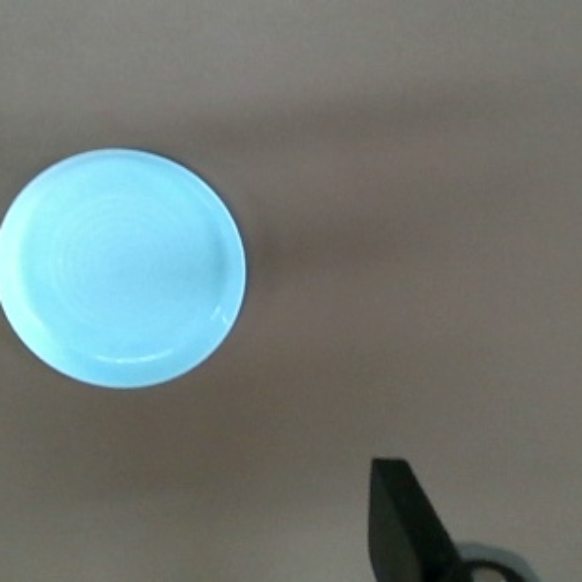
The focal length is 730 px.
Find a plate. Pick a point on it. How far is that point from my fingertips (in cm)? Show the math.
Where the fingertips would meet: at (164, 476), depth ~ 16.4 cm
Plate: at (118, 246), depth ~ 54.5 cm
Ahead = object depth - fingertip depth = 54.5 - 16.4 = 38.1 cm
Right of the fingertips ~ -5.9 cm
Down from the fingertips ~ -3.5 cm
Distance = sqrt(ahead**2 + right**2 + down**2) = sqrt(38.1**2 + (-5.9)**2 + (-3.5)**2) = 38.7 cm
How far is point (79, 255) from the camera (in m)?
0.55
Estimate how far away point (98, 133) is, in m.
0.52
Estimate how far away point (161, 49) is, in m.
0.51
